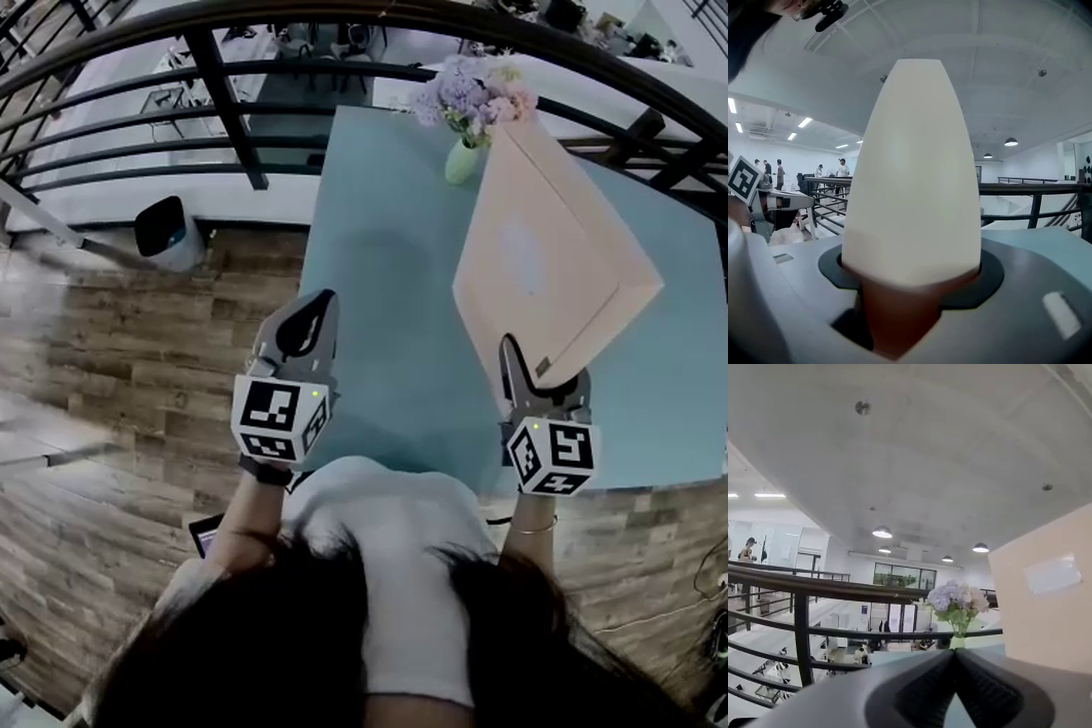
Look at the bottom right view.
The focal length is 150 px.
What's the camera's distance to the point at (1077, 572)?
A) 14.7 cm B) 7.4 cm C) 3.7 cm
A

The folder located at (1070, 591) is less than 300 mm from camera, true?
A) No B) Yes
B

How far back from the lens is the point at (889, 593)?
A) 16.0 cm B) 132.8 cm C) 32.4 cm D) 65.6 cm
D

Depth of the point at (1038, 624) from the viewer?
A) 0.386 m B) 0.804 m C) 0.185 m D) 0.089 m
C

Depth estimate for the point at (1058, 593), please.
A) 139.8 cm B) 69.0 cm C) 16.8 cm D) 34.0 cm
C

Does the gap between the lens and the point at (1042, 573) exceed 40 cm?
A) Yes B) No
B

